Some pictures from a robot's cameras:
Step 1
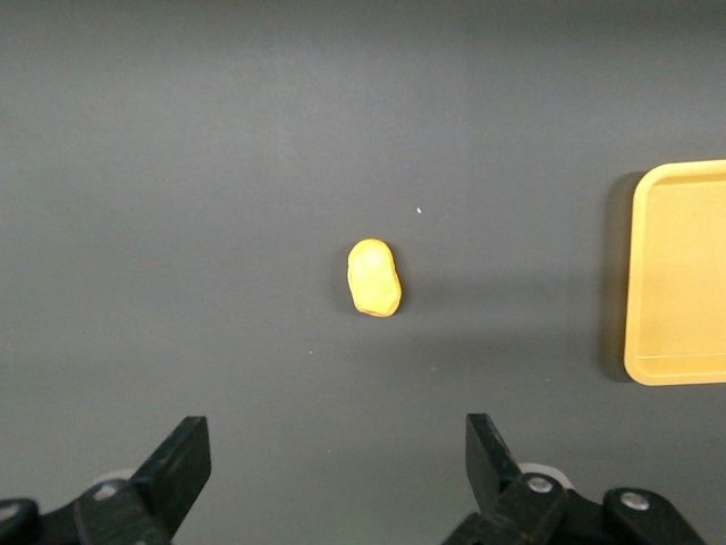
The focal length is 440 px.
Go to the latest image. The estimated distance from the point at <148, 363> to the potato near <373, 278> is thirty-three centimetres.
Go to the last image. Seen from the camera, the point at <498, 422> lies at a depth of fifty-eight centimetres.
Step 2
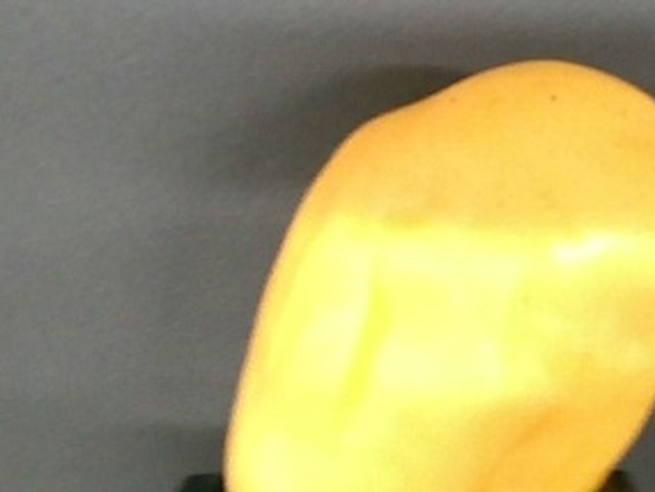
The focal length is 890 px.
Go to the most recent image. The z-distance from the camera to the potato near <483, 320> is twelve centimetres.
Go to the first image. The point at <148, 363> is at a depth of fifty-eight centimetres.
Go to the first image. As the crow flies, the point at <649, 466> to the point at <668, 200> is thirty-five centimetres.
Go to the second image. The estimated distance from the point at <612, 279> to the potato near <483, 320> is two centimetres.
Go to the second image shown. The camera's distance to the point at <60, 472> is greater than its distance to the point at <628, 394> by seven centimetres.
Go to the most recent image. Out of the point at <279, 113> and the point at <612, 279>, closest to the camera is the point at <612, 279>.
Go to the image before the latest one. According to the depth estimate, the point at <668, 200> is fifty-one centimetres from the camera.
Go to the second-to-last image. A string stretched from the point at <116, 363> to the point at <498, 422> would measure fifty-one centimetres.
